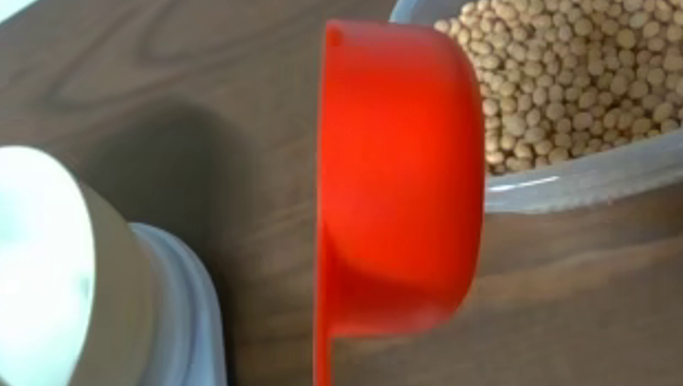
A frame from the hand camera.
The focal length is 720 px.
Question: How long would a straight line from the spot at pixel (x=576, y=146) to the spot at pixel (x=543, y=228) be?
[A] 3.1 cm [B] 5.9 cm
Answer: B

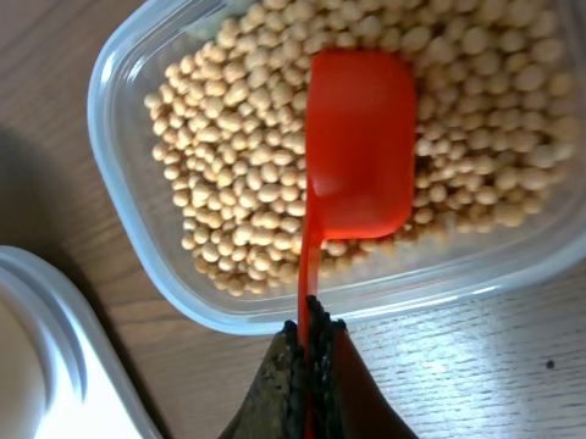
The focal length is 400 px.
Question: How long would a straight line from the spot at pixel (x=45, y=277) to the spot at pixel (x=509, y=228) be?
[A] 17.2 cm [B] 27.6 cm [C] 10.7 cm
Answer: B

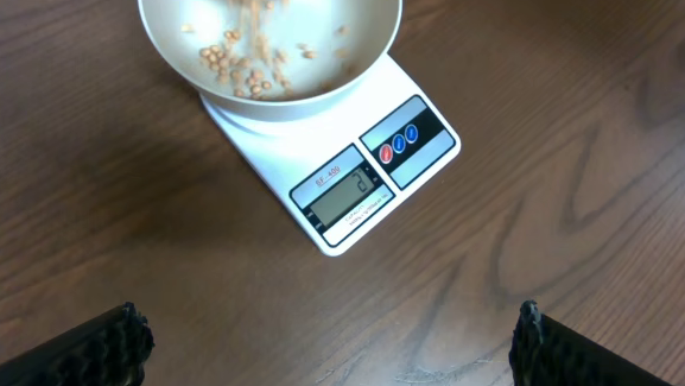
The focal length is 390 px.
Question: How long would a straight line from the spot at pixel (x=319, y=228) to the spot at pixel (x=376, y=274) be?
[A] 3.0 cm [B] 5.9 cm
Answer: B

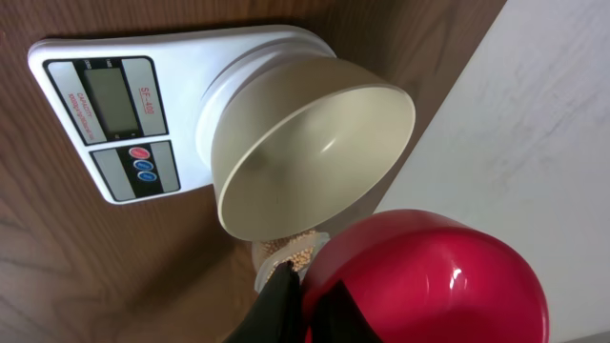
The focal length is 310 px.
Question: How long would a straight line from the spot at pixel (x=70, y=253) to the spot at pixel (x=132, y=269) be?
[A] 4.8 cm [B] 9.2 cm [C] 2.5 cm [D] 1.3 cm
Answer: B

